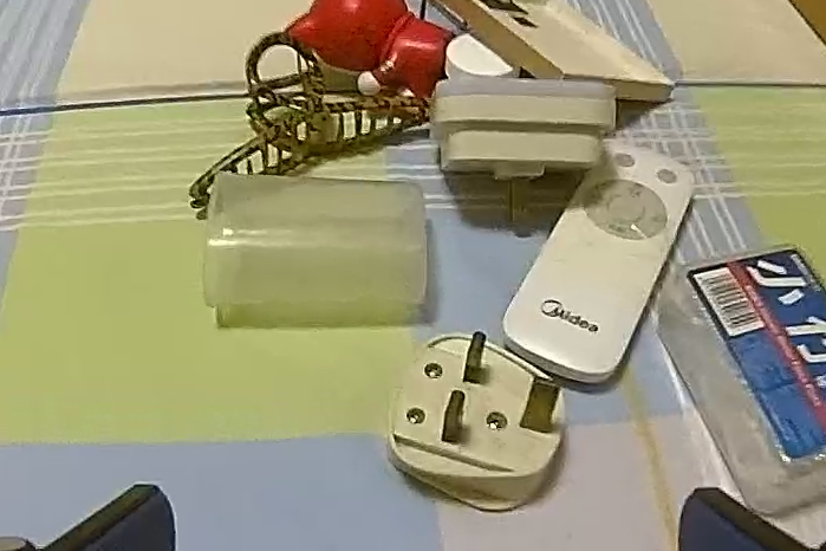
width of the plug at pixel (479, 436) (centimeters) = 5.2
